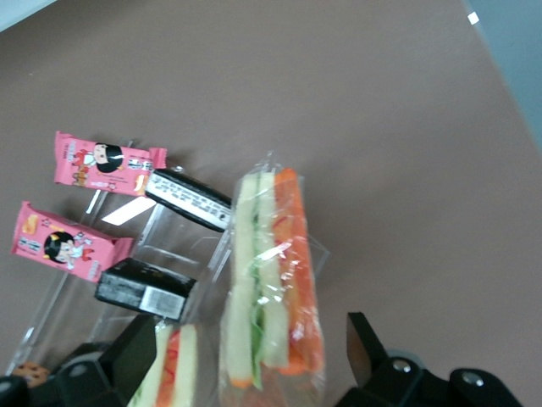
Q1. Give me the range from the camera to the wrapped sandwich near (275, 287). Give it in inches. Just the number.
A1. 7.8

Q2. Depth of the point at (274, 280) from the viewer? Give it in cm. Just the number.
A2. 20.2

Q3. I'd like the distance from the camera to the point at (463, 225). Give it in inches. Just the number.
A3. 16.7

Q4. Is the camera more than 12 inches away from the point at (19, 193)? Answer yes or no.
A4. yes

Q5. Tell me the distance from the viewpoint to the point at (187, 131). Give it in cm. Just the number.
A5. 40.3

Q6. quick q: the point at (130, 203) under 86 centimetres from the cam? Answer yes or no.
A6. yes

